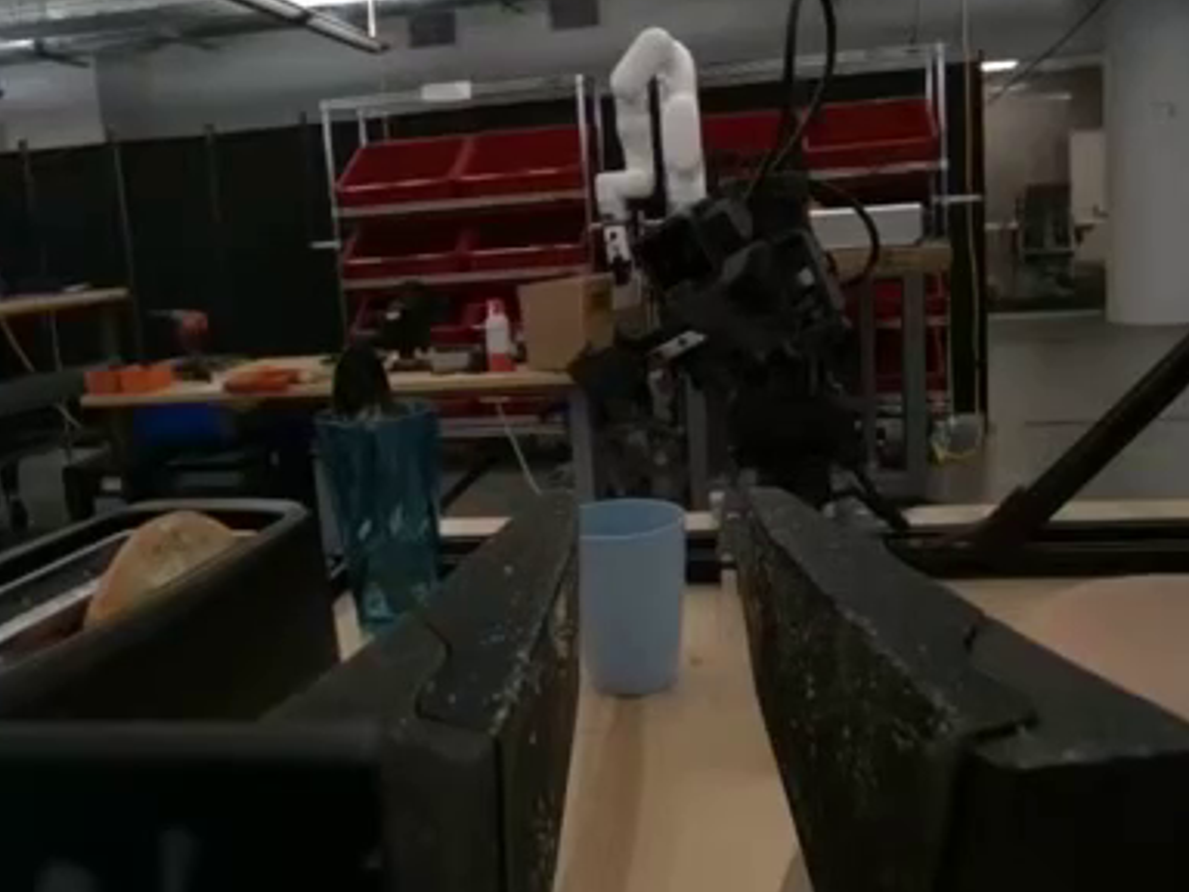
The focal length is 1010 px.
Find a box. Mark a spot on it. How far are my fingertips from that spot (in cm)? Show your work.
Where the fingertips would meet: pixel (679, 545), depth ≈ 11.0 cm
Box: pixel (568, 301), depth ≈ 256.5 cm
Forward = object depth - fingertip depth = 256.5 - 11.0 = 245.5 cm
Right of the fingertips ≈ -5.7 cm
Down from the fingertips ≈ -19.2 cm
Straight-line distance = sqrt(forward^2 + right^2 + down^2) = sqrt(245.5^2 + (-5.7)^2 + (-19.2)^2) = 246.3 cm
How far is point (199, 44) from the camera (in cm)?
489.4
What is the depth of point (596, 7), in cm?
489.9
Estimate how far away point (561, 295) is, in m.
2.56
